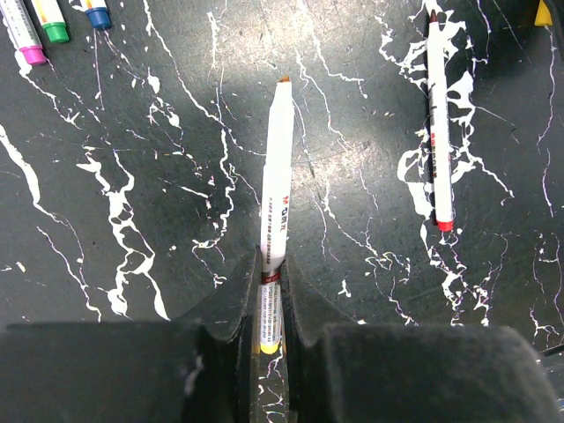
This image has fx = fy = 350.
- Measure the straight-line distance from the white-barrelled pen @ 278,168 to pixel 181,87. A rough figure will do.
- 4 inches
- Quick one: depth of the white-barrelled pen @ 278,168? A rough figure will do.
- 5 inches
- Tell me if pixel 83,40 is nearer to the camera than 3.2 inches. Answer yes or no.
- no
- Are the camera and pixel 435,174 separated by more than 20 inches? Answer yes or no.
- no
